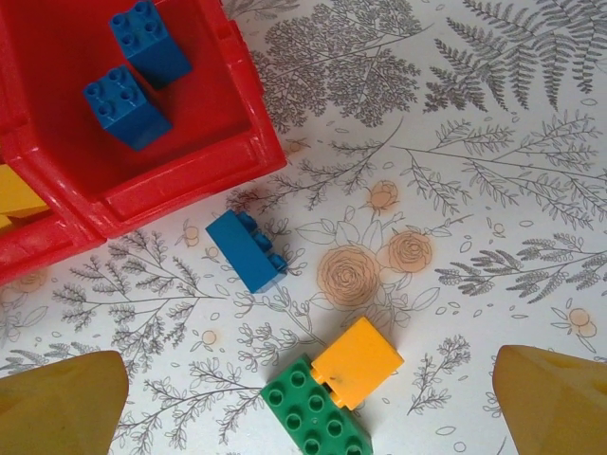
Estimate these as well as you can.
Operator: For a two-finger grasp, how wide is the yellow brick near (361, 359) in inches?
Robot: 1.5 in
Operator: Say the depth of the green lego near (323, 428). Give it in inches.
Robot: 7.9 in
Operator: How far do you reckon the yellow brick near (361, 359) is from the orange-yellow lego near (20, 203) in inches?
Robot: 8.9 in
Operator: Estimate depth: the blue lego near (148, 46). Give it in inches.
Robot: 9.0 in
